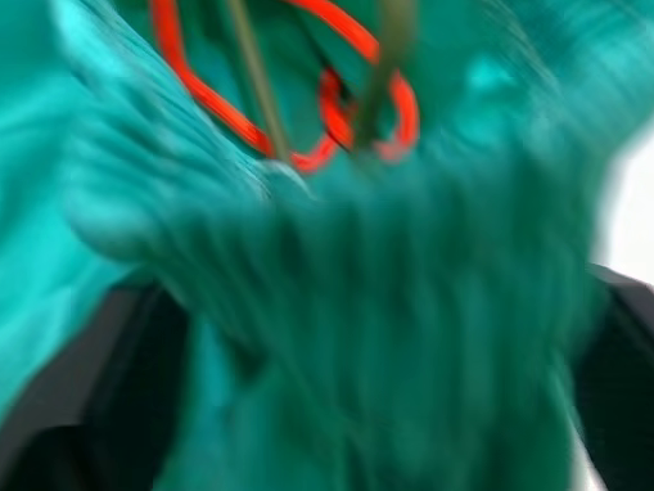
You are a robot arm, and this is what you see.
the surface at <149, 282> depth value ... 2.9 inches.
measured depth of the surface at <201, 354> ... 3.3 inches.
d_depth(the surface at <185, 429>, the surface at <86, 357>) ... 0.8 inches.
